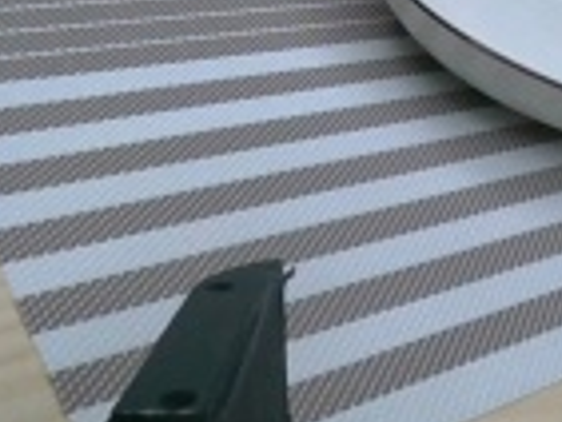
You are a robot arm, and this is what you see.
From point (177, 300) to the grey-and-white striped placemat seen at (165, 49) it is 108 millimeters.
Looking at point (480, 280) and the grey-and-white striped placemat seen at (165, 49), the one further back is the grey-and-white striped placemat seen at (165, 49).
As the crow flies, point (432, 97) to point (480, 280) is 87 millimeters.
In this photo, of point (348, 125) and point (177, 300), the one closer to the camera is point (177, 300).
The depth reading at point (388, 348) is 215 millimeters.
